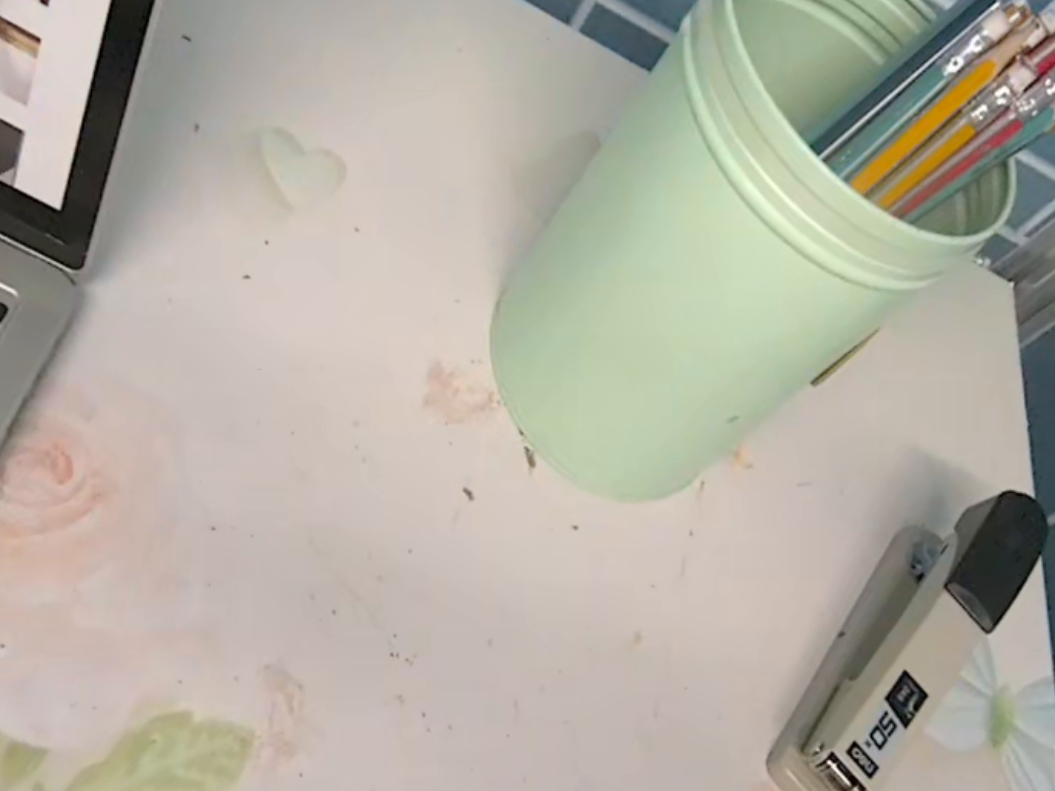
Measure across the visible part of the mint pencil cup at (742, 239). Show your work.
Real size ~ 10.0 cm
Endpoints: (612, 131), (862, 339)
Size in pixels = sqrt((862 - 612)**2 + (339 - 131)**2) = 325 px
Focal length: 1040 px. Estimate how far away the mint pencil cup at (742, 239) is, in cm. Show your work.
Distance = focal length * real size / size in pixels = 1040 * 10.0 / 325 = 32.0 cm
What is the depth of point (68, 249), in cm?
33.1
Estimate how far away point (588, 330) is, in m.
0.357
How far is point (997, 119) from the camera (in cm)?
30.1
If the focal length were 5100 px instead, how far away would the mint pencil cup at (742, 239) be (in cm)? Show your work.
Distance = focal length * real size / size in pixels = 5100 * 10.0 / 325 = 156.9 cm
